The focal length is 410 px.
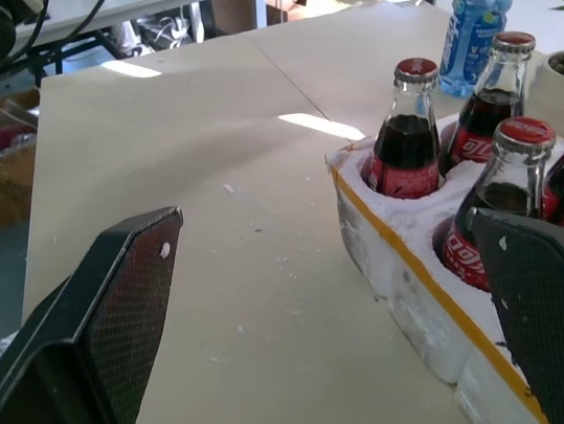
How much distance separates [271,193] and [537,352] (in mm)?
404

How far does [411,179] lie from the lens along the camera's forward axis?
0.982 ft

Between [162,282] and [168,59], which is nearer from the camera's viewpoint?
[162,282]

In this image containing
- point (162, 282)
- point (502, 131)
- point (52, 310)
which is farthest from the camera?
point (502, 131)

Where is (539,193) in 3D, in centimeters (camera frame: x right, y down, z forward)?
(14.0, -1.0, 22.8)

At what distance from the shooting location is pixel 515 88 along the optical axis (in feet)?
1.018

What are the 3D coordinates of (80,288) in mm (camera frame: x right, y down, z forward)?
(-31, 12, 63)

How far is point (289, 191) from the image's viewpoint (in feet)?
1.560

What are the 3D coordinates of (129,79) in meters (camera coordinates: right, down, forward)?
(-0.266, -0.232, 0.699)

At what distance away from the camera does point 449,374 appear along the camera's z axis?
0.939 feet

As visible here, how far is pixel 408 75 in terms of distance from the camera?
0.842 feet

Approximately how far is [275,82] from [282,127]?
12.7 centimetres

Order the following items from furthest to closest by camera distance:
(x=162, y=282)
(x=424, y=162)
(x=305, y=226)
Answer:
(x=305, y=226)
(x=424, y=162)
(x=162, y=282)

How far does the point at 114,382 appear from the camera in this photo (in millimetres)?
64

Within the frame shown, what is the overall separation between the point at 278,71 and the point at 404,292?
1.630 ft

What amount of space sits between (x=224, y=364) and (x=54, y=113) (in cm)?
52.1

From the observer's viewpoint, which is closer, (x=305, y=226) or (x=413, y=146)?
(x=413, y=146)

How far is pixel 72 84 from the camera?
0.704 meters

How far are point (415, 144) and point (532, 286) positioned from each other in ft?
0.723

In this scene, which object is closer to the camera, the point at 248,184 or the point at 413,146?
the point at 413,146

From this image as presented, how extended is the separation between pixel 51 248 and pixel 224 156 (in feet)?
0.742

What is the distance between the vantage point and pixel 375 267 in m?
0.325

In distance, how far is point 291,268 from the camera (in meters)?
0.395
